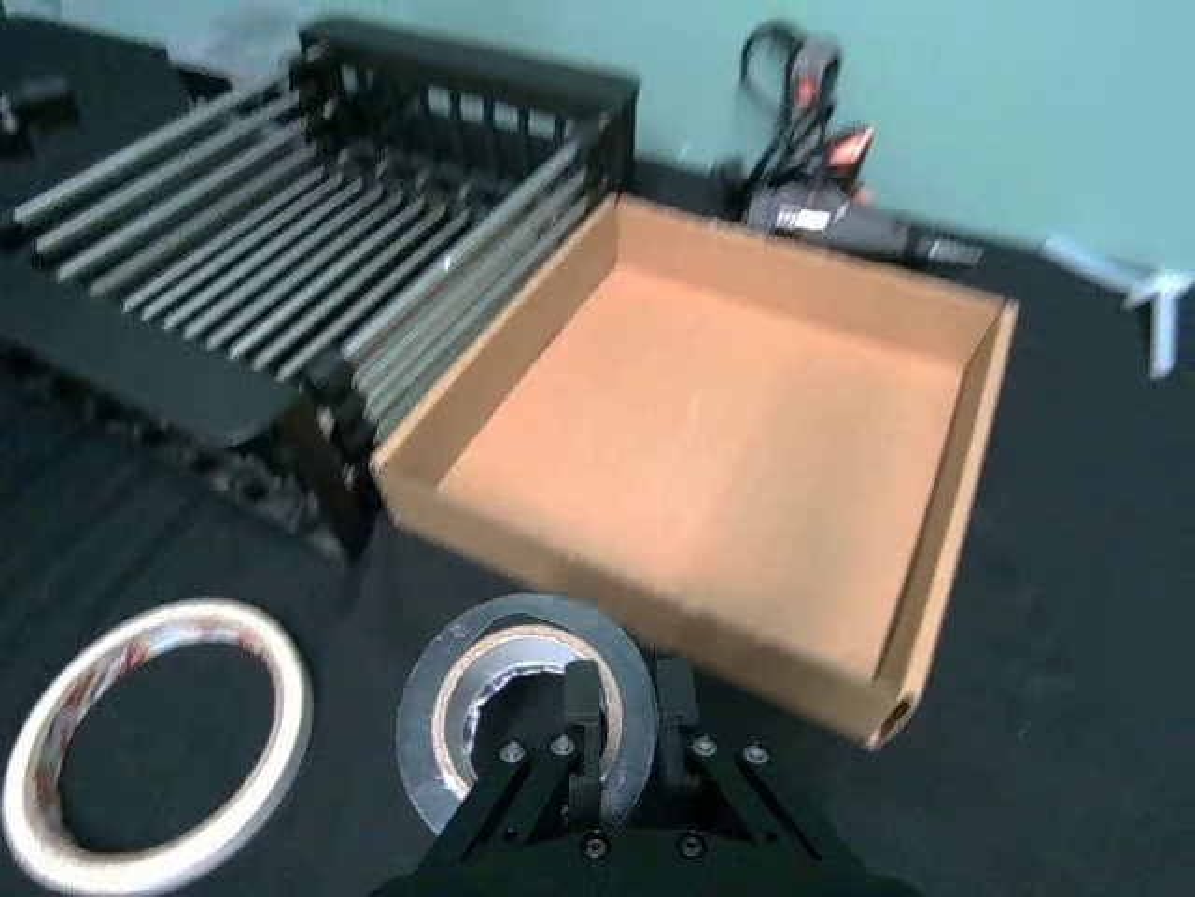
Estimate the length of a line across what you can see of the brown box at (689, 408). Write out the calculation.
True size: about 20.3 cm
Endpoints: (496, 320), (963, 534)
Apparent size = sqrt((963 - 496)^2 + (534 - 320)^2) = 514 px
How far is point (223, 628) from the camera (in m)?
0.270
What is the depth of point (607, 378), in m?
0.354
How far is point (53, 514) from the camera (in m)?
0.312
